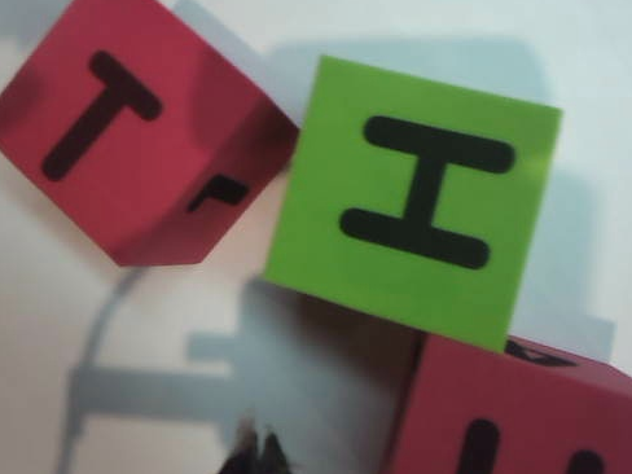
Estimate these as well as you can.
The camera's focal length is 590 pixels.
<question>Tell me the width of the green block @ column 415, row 192 in the real world.</question>
<answer>0.050 m</answer>
<question>What distance is the red block @ column 127, row 118 from the camera at?</question>
<answer>0.131 m</answer>
<question>How far do you reckon the red block @ column 127, row 118 is from the green block @ column 415, row 192?</question>
<answer>0.065 m</answer>
<question>Ignore everything else; how wide is the red block @ column 127, row 118?</question>
<answer>0.065 m</answer>
